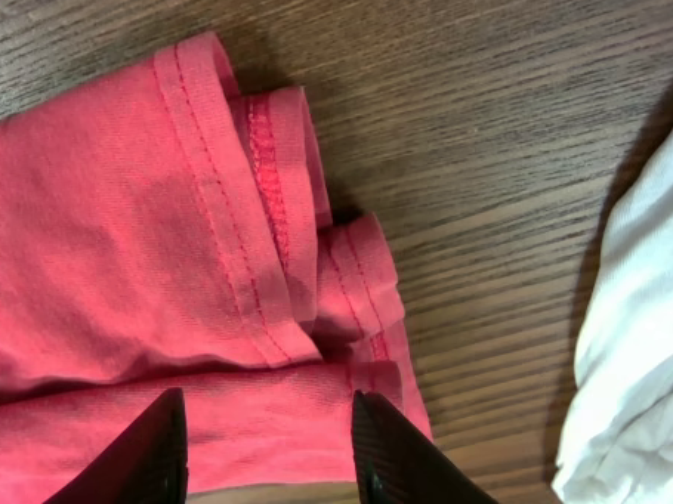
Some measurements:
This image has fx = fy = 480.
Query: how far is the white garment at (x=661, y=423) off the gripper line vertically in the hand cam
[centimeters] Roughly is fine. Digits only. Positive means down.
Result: +6
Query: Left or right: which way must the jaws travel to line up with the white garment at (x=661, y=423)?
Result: right
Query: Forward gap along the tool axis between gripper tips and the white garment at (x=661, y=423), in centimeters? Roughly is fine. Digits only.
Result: 6
